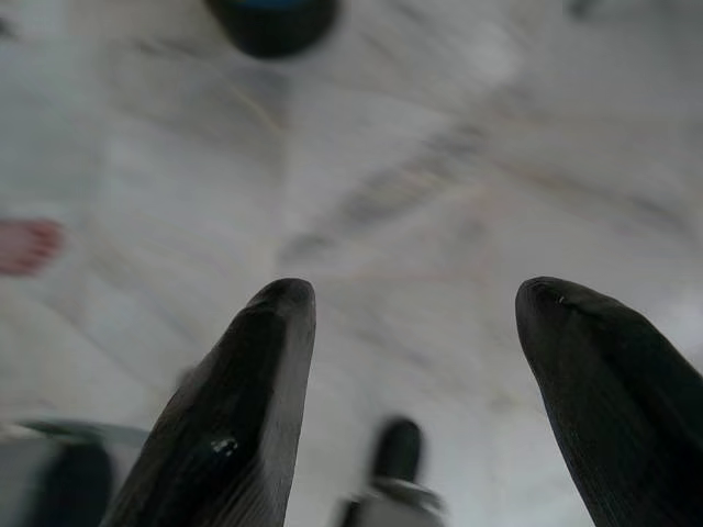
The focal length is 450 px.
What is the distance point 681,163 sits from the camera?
766mm

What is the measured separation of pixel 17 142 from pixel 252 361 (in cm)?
103.4

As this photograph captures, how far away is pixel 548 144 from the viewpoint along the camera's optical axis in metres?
0.76

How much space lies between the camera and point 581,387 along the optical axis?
72mm

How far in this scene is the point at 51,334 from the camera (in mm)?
778

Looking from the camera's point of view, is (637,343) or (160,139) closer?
(637,343)

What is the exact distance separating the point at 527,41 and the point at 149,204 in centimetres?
73.1

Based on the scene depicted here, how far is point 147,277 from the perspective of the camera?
77.3 cm

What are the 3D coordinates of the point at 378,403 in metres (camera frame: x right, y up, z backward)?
(0.040, -0.204, -0.646)

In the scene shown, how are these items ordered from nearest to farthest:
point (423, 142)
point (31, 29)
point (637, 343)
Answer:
point (637, 343) < point (423, 142) < point (31, 29)

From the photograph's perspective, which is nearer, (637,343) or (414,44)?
(637,343)

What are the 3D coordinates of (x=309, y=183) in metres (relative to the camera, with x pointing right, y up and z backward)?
(-0.071, 0.134, -0.765)

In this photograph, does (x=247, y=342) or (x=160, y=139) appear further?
(x=160, y=139)

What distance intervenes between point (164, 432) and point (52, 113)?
3.321 ft

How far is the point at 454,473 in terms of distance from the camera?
2.012 ft

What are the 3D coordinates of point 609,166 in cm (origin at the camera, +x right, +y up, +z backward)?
(44.4, 16.5, -76.4)

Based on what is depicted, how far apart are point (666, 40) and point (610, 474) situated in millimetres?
1001

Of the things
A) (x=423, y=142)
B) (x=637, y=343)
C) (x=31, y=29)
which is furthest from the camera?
(x=31, y=29)

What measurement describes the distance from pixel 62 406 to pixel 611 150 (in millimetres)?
1032

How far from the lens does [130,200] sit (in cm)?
80.3

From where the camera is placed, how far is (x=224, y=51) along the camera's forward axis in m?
0.83

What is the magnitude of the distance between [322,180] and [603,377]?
71.9 cm

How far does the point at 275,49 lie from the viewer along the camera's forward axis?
0.76 meters
